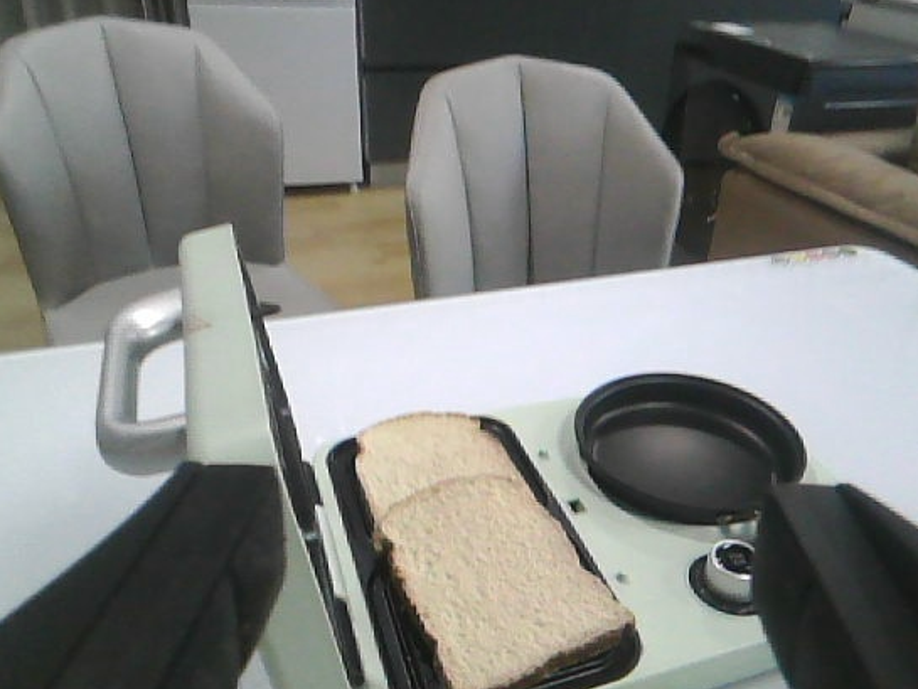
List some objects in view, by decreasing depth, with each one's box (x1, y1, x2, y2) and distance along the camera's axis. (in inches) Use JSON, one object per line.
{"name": "gray chair", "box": [406, 56, 682, 296], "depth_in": 56.1}
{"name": "black round pan", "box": [574, 374, 807, 524], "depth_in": 24.5}
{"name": "bread slice", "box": [355, 413, 519, 544], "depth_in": 22.4}

